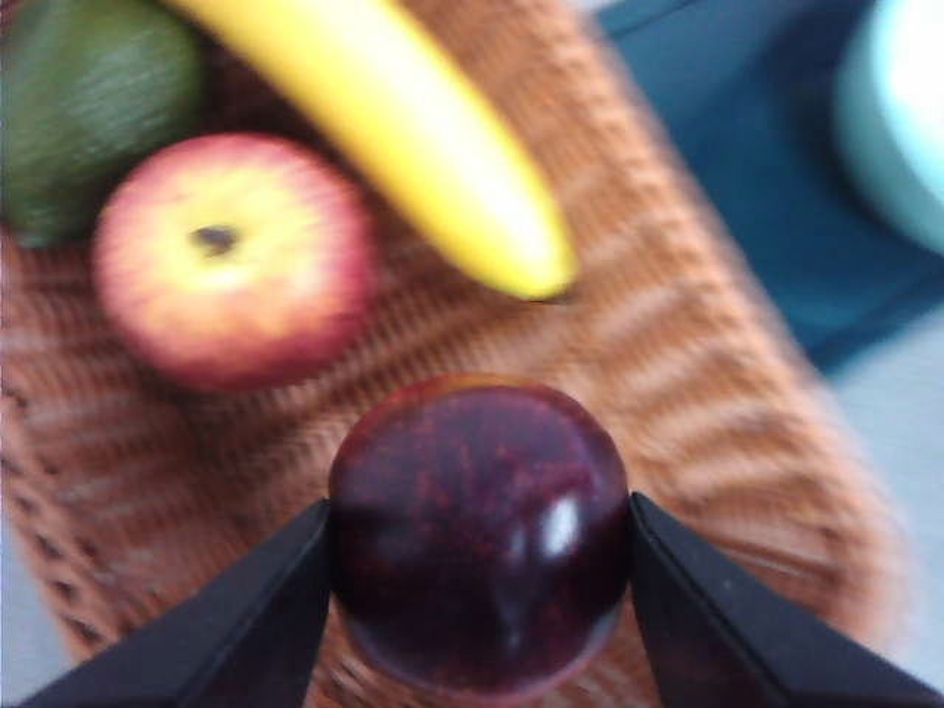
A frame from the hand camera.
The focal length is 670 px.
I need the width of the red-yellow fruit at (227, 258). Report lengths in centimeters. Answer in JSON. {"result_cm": 6.9}
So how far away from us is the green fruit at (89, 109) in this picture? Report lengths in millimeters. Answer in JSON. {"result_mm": 179}
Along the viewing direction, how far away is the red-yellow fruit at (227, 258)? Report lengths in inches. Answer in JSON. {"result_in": 6.3}
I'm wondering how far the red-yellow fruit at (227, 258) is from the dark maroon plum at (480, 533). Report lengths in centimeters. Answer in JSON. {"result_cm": 9.8}
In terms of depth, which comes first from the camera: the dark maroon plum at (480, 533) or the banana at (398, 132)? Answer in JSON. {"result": "dark maroon plum"}
